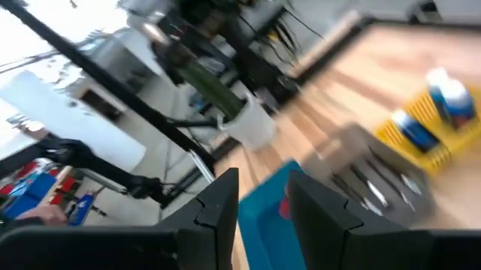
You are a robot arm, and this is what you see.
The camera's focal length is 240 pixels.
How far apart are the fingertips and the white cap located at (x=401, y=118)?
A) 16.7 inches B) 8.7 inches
A) 16.7 inches
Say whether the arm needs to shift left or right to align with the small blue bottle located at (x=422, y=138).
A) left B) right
B) right
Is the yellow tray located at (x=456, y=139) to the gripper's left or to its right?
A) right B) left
A) right
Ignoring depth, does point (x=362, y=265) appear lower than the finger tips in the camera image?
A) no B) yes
B) yes
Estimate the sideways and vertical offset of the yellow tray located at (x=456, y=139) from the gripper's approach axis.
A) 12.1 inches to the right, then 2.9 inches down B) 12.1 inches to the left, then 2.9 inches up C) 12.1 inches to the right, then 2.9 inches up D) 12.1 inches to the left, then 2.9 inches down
A) 12.1 inches to the right, then 2.9 inches down
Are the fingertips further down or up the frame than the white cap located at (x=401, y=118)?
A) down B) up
A) down
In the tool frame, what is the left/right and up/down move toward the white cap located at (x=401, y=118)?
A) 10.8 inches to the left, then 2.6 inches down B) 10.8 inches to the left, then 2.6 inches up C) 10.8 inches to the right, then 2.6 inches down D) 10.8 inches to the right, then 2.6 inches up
C) 10.8 inches to the right, then 2.6 inches down
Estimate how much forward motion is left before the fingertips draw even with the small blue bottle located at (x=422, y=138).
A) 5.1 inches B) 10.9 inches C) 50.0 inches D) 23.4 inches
B) 10.9 inches
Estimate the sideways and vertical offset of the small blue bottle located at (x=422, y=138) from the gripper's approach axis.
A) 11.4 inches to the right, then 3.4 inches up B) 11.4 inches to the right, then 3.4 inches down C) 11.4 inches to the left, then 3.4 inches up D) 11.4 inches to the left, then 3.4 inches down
B) 11.4 inches to the right, then 3.4 inches down
